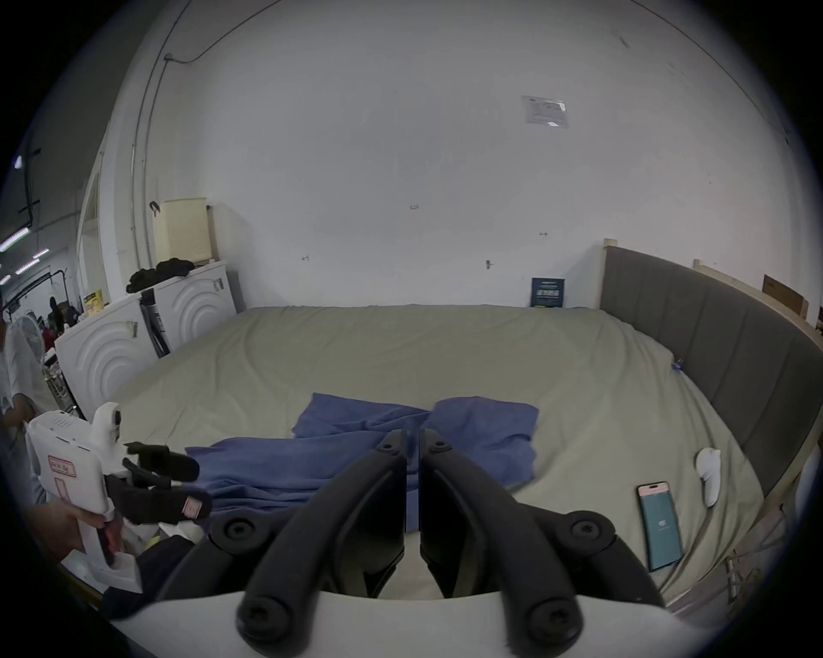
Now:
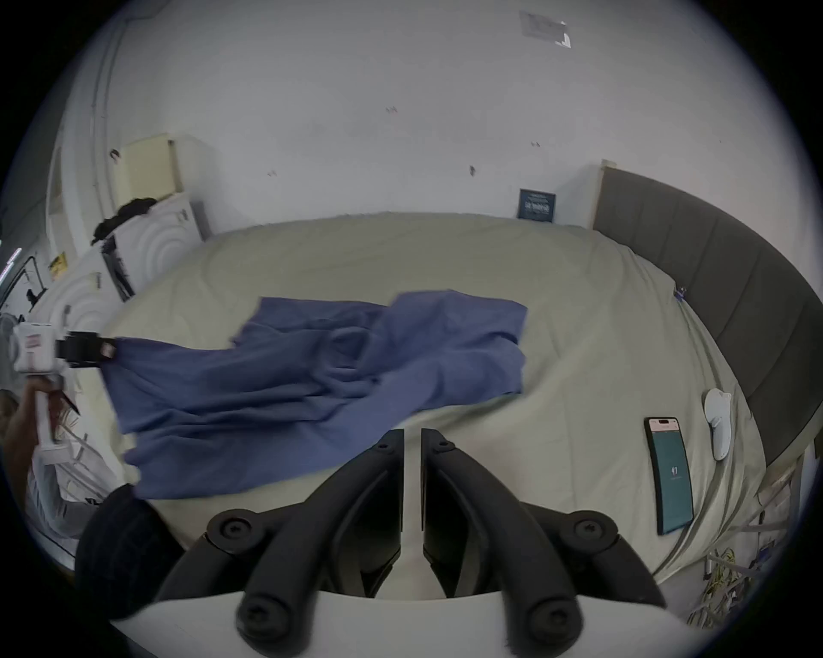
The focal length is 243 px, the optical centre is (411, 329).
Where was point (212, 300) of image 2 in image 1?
[262, 386]
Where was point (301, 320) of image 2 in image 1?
[355, 420]
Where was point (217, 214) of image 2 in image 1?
[250, 287]
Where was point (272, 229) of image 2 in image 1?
[307, 314]
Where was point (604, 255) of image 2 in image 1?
[608, 340]
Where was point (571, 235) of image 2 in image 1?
[578, 323]
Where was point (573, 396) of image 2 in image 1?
[574, 477]
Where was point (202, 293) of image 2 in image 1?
[249, 375]
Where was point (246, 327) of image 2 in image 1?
[303, 419]
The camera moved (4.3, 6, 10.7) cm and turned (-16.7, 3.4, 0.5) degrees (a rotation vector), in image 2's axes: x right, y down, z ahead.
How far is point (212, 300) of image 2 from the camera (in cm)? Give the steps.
Match in image 1: (262, 386)
Lens distortion: too large to triangulate
Estimated depth ≈ 46.0 cm
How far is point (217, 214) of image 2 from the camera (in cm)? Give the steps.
Match in image 1: (250, 287)
Lens distortion: too large to triangulate
Estimated depth ≈ 104.5 cm
